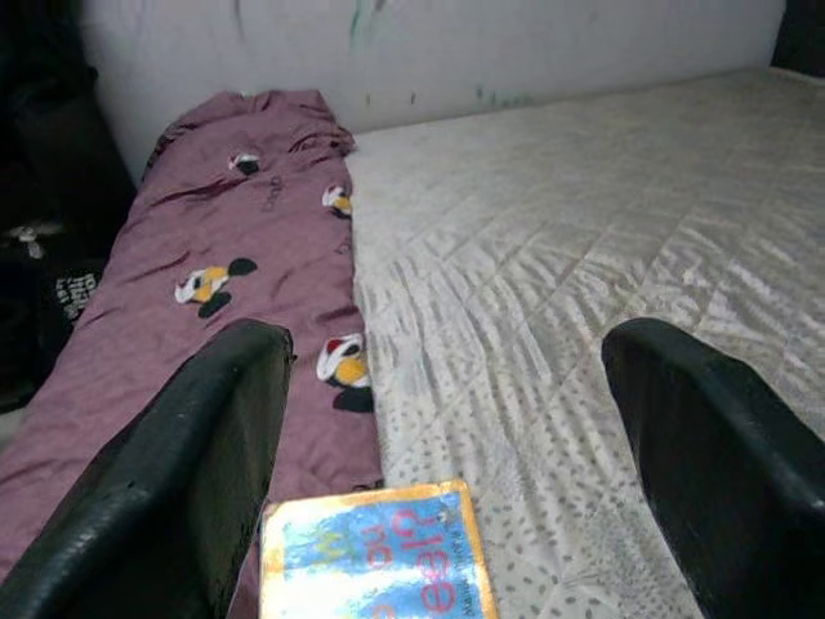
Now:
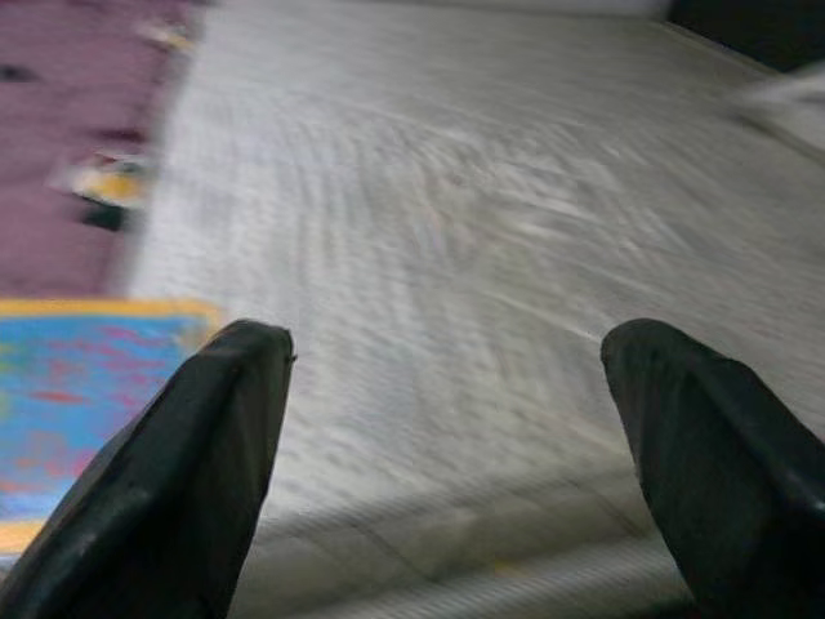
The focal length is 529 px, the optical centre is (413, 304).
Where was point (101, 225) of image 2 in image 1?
[351, 408]
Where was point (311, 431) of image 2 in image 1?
[563, 588]
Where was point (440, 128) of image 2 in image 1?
[581, 253]
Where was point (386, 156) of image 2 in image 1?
[543, 294]
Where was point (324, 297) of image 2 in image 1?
[534, 454]
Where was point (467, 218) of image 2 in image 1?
hidden
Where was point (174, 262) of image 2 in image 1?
[408, 432]
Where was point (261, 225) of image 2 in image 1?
[462, 385]
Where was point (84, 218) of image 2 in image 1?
[339, 404]
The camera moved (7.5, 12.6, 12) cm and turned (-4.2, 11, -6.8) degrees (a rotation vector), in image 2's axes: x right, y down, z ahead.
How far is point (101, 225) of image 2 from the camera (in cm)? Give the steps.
In image 1: (351, 408)
Lens distortion: small
Corrected for the turn = (351, 408) rotated by (4.2, -11, 6.8) degrees = (236, 357)
Disparity in x = 236 − 101 = 135 px
Pixels from centre = 236 − 413 = -177 px
Depth = (focal length × move right − pixels from centre × move ahead) / disparity = (529 × 7.5 − (-177) × 12) / 135 = (3967.5 − (-2124)) / 135 = 6091.5 / 135 = 45.1 cm
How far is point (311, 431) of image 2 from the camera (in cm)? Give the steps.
In image 1: (563, 588)
Lens distortion: small
Corrected for the turn = (563, 588) rotated by (4.2, -11, 6.8) degrees = (425, 542)
Disparity in x = 425 − 311 = 114 px
Pixels from centre = 425 − 413 = 12 px
Depth = (focal length × move right − pixels from centre × move ahead) / disparity = (529 × 7.5 − 12 × 12) / 114 = (3967.5 − 144) / 114 = 3823.5 / 114 = 33.5 cm
